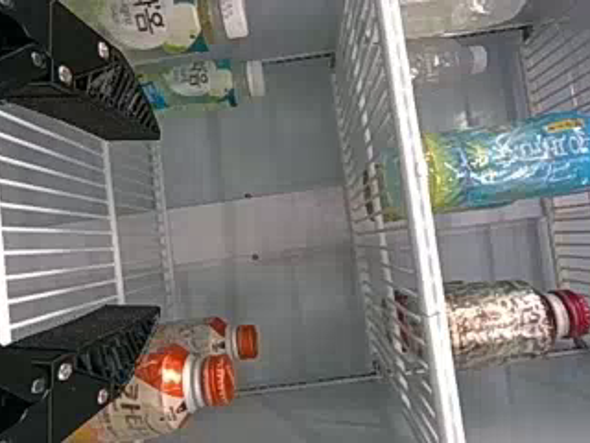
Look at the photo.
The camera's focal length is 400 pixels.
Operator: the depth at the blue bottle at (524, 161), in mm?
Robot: around 295 mm
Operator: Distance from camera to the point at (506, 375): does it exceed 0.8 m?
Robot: no
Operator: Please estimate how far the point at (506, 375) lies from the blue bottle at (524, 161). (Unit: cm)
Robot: around 32.3 cm
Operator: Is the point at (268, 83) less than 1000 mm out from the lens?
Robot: yes
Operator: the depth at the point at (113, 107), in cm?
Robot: around 14.1 cm
